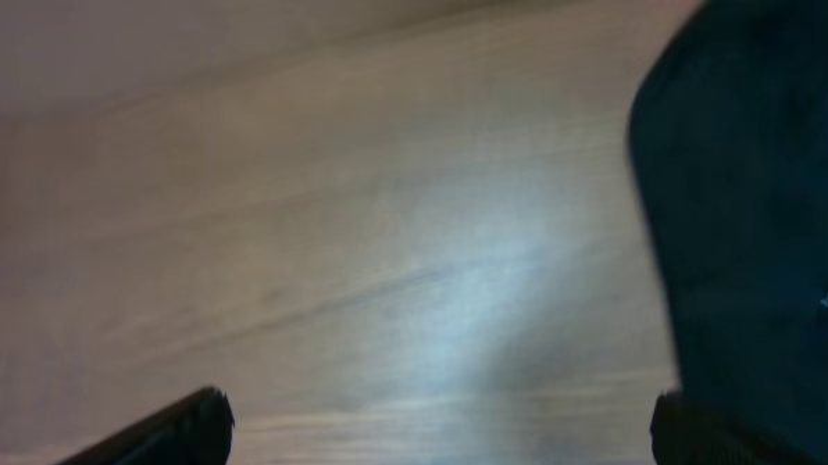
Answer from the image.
Question: Please say whether the black garment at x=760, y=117 lies to the right of the robot's hand.
A: No
B: Yes
Answer: B

Question: In the gripper frame, how far must I translate up or down so I'm aligned with the black garment?
Answer: 1.3 centimeters up

Question: Is the black garment still farther away than 20 centimeters along the line the tool tip is pointing?
A: No
B: Yes
Answer: B

